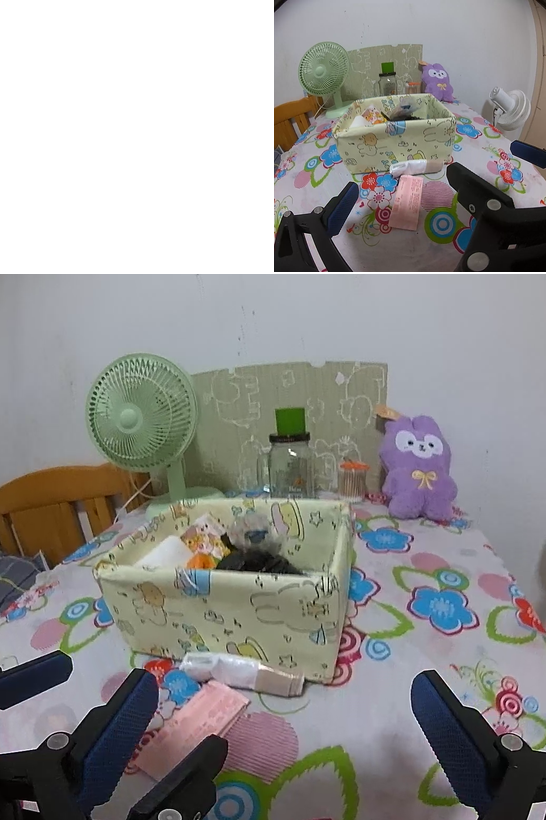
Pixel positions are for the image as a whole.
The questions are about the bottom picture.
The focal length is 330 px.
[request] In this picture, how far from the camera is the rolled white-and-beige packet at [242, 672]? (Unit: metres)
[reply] 0.220 m
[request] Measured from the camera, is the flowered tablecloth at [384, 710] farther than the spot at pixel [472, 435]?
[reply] No
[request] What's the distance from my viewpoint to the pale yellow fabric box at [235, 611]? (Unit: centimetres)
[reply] 21.9 cm
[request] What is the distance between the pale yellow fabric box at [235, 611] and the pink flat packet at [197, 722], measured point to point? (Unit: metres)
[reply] 0.085 m
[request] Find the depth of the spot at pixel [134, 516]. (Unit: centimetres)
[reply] 65.9 cm
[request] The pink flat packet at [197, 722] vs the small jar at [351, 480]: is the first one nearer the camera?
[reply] Yes
